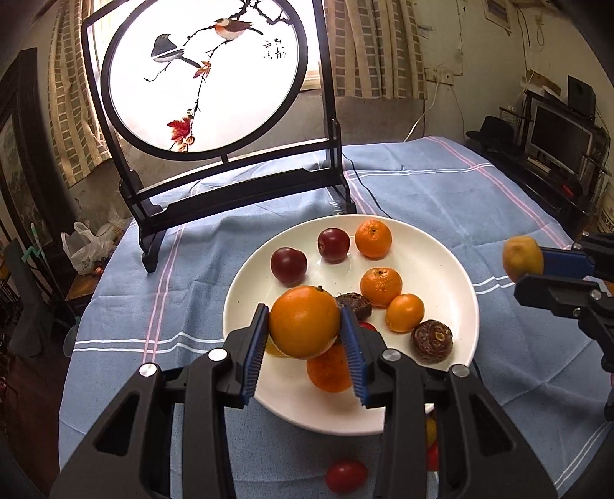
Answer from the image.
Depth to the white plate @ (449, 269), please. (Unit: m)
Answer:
0.228
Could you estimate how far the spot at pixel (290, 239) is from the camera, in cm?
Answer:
29.9
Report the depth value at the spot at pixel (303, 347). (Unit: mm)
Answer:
103
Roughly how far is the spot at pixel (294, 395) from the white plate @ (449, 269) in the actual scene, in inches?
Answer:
8.1
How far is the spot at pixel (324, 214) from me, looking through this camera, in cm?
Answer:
37.8
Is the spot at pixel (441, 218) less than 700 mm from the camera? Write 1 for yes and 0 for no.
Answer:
1
